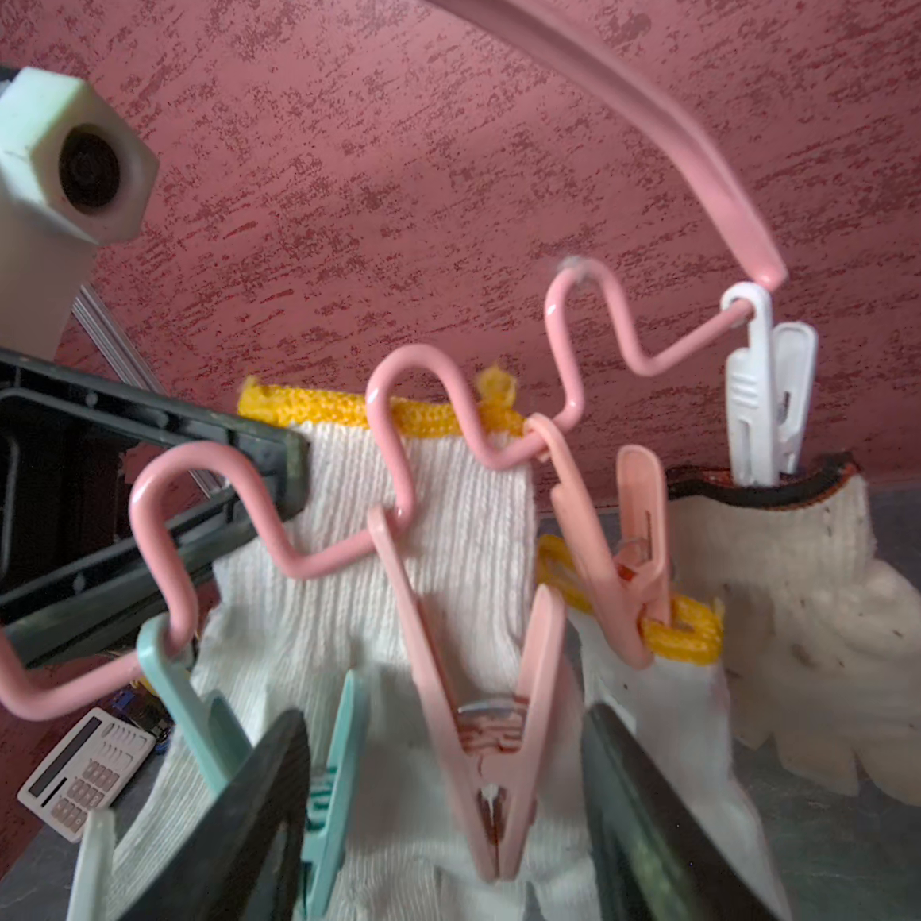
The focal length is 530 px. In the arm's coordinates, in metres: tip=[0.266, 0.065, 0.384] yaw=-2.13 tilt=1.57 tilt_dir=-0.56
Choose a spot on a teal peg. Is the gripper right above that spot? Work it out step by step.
Teal peg: pixel (184, 694)
Spot straight below the gripper: (452, 751)
Error right in the image ≈ -0.043 m
Error up in the image ≈ 0.006 m
Image right, in the arm's axes = (cos(yaw), sin(yaw)) = (cos(-2.13), sin(-2.13)) = (-0.531, -0.848)
Image up, in the arm's axes = (-sin(yaw), cos(yaw)) = (0.848, -0.531)
Move = error right × image right + error up × image up = -0.043 × (-0.531, -0.848) + 0.006 × (0.848, -0.531) = (0.028, 0.033) m
Goal = tip + move = (0.266, 0.065) + (0.028, 0.033) = (0.294, 0.098) m
Length of the move = √(0.028² + 0.033²) = 0.043 m
Lined up (within 0.02 m)? 0.043 ≥ 0.02, so no
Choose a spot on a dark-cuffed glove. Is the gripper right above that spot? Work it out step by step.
Dark-cuffed glove: pixel (845, 627)
Spot straight below the gripper: (452, 751)
Error right in the image ≈ 0.110 m
Error up in the image ≈ 0.083 m
Image right, in the arm's axes = (cos(yaw), sin(yaw)) = (cos(-2.13), sin(-2.13)) = (-0.531, -0.848)
Image up, in the arm's axes = (-sin(yaw), cos(yaw)) = (0.848, -0.531)
Move = error right × image right + error up × image up = 0.110 × (-0.531, -0.848) + 0.083 × (0.848, -0.531) = (0.012, -0.137) m
Goal = tip + move = (0.266, 0.065) + (0.012, -0.137) = (0.278, -0.072) m
Length of the move = √(0.012² + (-0.137)²) = 0.138 m
Lined up (within 0.02 m)? 0.138 ≥ 0.02, so no
